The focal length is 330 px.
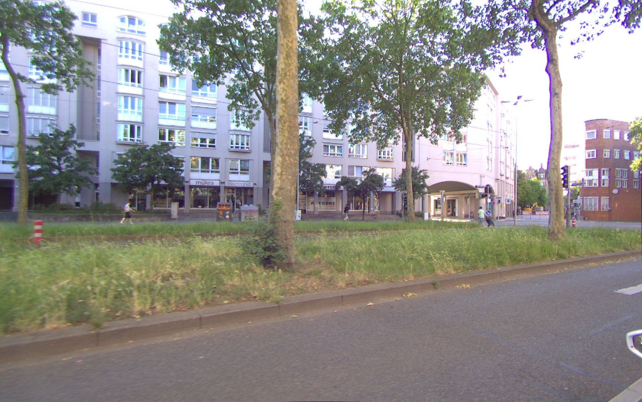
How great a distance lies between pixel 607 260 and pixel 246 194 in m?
34.6

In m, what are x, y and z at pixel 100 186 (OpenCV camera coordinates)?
(-22.16, -1.64, 32.74)

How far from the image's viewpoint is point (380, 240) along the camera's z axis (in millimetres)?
10438

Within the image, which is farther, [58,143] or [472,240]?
[58,143]

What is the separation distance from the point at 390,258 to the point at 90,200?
3721 centimetres

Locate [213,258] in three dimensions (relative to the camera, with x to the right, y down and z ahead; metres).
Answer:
(-2.30, 1.10, 6.92)

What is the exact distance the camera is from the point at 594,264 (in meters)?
8.64

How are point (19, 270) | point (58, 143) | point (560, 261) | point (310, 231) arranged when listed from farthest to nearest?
1. point (58, 143)
2. point (310, 231)
3. point (560, 261)
4. point (19, 270)

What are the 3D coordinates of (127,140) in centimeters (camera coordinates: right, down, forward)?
(-1979, -606, 3334)

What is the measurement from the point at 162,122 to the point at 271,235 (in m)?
34.0

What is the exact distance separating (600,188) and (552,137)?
63.7 metres

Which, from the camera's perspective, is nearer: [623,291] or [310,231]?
[623,291]

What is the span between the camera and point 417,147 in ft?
146

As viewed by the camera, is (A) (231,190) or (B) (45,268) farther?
(A) (231,190)

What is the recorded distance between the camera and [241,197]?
129 feet

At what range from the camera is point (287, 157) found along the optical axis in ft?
20.6

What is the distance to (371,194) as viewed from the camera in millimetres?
42362

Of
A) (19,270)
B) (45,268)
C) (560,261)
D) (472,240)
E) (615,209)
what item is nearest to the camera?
(19,270)

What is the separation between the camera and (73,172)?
28.2 m

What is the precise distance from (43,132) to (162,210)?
43.4 feet

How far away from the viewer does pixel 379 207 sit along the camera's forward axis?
4535cm

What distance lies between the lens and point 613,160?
199 feet

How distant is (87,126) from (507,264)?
131ft
